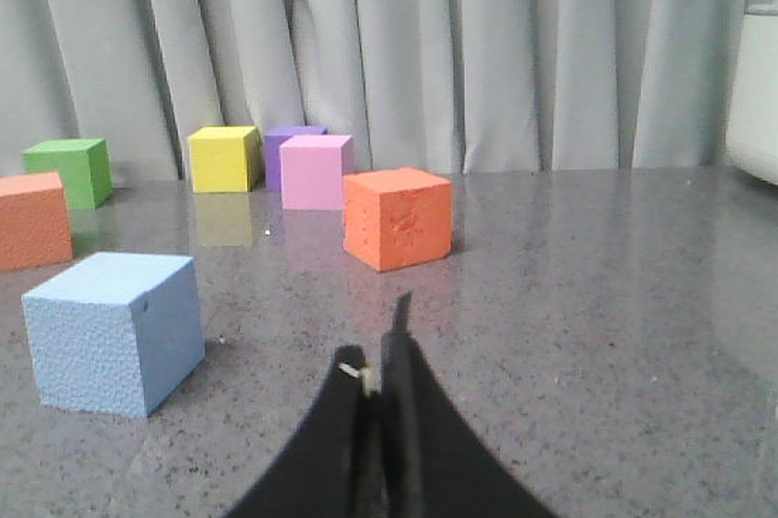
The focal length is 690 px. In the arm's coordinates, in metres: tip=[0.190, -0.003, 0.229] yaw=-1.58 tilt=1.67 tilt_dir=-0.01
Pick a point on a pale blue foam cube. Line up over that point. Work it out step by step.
Pale blue foam cube: pixel (113, 323)
Spot straight below the gripper: below the image
Offset right in the image ≈ -0.130 m
Offset up in the image ≈ 0.196 m
Image right, in the arm's axes = (cos(yaw), sin(yaw)) = (cos(-1.58), sin(-1.58)) = (-0.009, -1.000)
Image up, in the arm's axes = (-sin(yaw), cos(yaw)) = (1.000, -0.009)
Move = offset right * image right + offset up * image up = -0.130 * (-0.009, -1.000) + 0.196 * (1.000, -0.009) = (0.197, 0.128) m
New position = tip + move = (0.190, -0.003) + (0.197, 0.128) = (0.387, 0.125) m
Distance to move = sqrt(0.197^2 + 0.128^2) = 0.235 m
Already lined up (within 0.02 m)? 0.235 >= 0.02, so no
